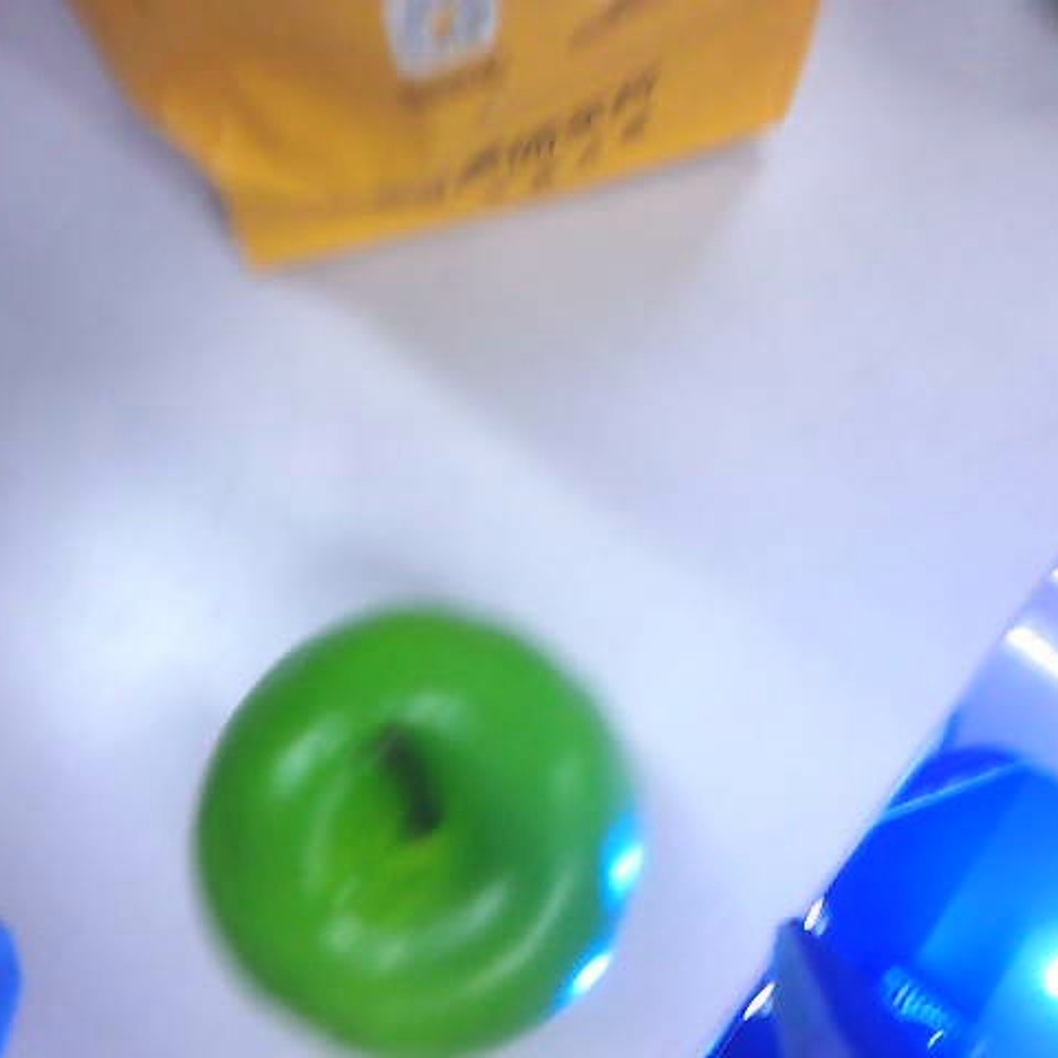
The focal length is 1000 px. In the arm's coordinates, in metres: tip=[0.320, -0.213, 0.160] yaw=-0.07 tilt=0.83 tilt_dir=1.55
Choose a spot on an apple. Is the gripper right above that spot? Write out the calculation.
Apple: pixel (419, 854)
Where the gripper would land: (449, 904)
Gap right in the image: about -0.006 m
Gap up in the image: about 0.008 m
Image right, in the arm's axes = (cos(yaw), sin(yaw)) = (cos(-0.07), sin(-0.07)) = (0.998, -0.070)
Image up, in the arm's axes = (-sin(yaw), cos(yaw)) = (0.070, 0.998)
Move = gap right * image right + gap up * image up = -0.006 * (0.998, -0.070) + 0.008 * (0.070, 0.998) = (-0.005, 0.008) m
Target = tip + move = (0.320, -0.213) + (-0.005, 0.008) = (0.315, -0.205) m
Length of the move = sqrt((-0.005)^2 + 0.008^2) = 0.009 m
Lined up (within 0.02 m)? 0.009 < 0.02, so yes
